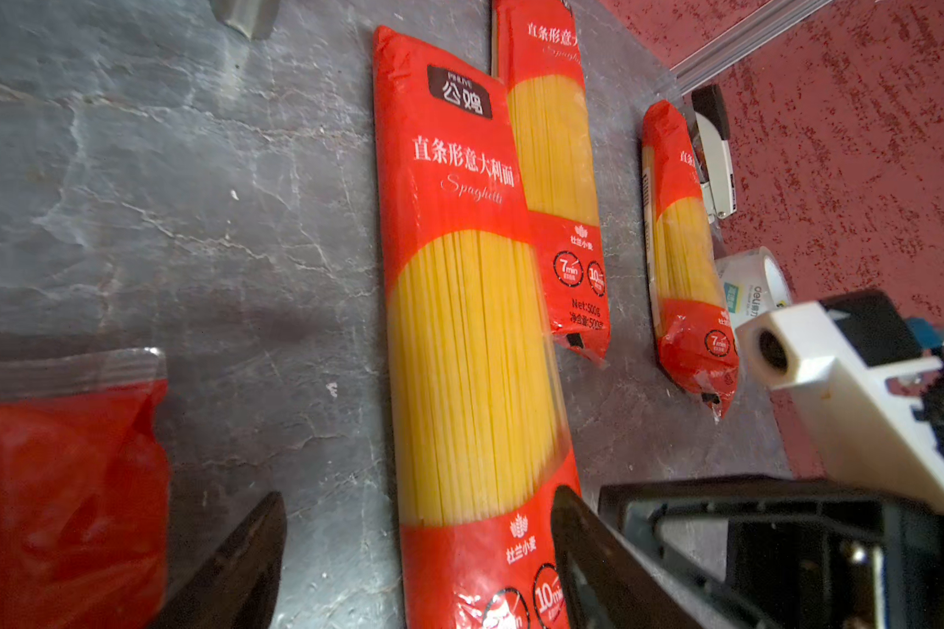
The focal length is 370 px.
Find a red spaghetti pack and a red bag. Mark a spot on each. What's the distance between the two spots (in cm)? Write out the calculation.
Red spaghetti pack: pixel (688, 301), depth ≈ 31.8 cm
Red bag: pixel (33, 472), depth ≈ 7.5 cm
Offset across the image ≈ 31.1 cm
Depth offset = 31.8 - 7.5 = 24.3 cm
Distance = sqrt(offset across the image^2 + depth offset^2) = sqrt(31.1^2 + 24.3^2) = 39.5 cm
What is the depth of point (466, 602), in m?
0.133
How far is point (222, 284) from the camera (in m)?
0.133
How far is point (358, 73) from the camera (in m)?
0.195
